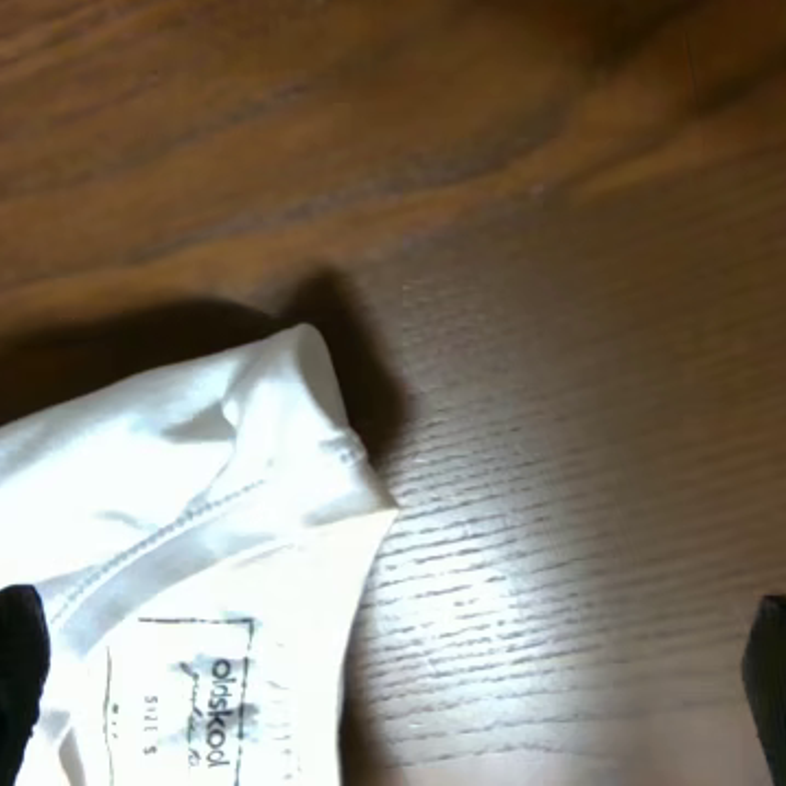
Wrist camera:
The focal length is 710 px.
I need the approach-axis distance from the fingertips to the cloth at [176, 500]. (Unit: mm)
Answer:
Looks like 79 millimeters.
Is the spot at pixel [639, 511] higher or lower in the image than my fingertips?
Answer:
The spot at pixel [639, 511] is higher in the image.
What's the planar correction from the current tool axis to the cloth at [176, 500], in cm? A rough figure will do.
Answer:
Move 6 centimeters left and 3 centimeters down.
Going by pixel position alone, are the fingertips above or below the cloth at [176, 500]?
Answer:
The fingertips appear below the cloth at [176, 500] in the image.
